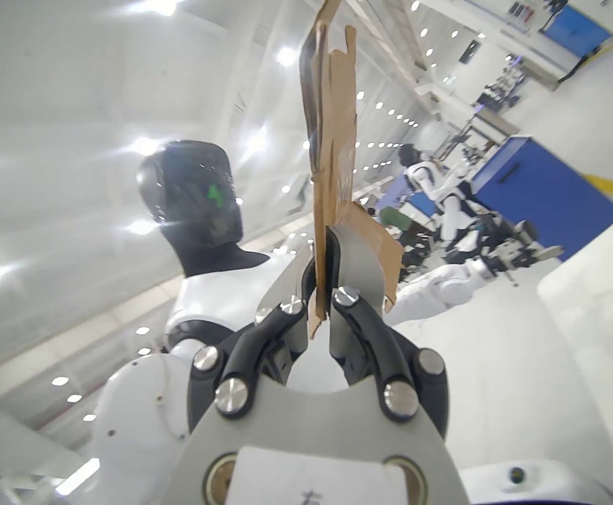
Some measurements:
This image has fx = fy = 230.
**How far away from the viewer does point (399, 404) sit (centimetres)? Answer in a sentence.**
From where the picture was taken, point (399, 404) is about 5 cm away.

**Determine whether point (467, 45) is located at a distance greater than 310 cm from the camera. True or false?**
True

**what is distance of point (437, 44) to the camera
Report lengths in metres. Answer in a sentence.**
Along the camera's viewing axis, point (437, 44) is 6.10 m out.

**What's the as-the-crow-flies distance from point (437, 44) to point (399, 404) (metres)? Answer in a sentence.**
The estimated distance from point (399, 404) to point (437, 44) is 8.77 m.

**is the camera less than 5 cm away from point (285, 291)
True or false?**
False

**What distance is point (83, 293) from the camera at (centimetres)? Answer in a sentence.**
The camera is separated from point (83, 293) by 396 cm.

